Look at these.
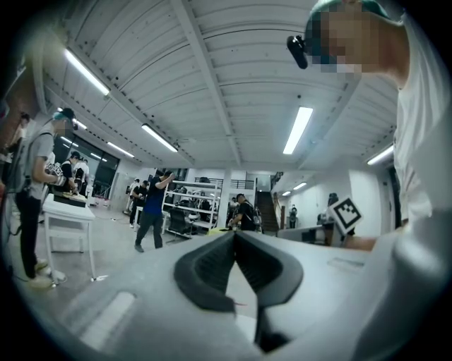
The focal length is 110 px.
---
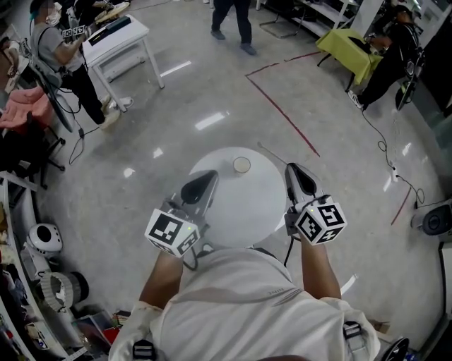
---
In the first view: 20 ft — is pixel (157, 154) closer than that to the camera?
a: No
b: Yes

b

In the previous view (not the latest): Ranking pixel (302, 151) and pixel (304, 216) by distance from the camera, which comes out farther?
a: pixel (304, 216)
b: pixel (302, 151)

a

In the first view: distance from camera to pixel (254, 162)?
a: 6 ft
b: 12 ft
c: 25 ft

b

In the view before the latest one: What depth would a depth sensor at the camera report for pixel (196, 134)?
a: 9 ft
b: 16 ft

a

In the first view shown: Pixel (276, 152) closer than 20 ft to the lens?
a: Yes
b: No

a

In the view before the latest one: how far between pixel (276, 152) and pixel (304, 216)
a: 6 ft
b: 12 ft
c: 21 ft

b

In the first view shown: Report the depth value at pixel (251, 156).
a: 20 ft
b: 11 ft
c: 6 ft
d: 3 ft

b

